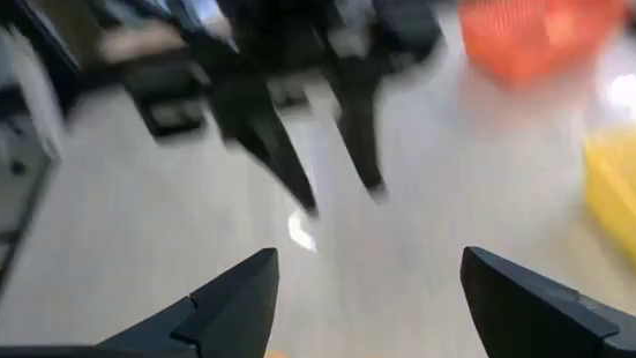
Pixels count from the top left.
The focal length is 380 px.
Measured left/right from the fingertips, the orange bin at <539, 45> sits 7.4 inches right.
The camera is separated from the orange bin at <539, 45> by 14.8 inches.
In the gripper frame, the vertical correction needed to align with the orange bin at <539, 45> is 2.8 inches up.
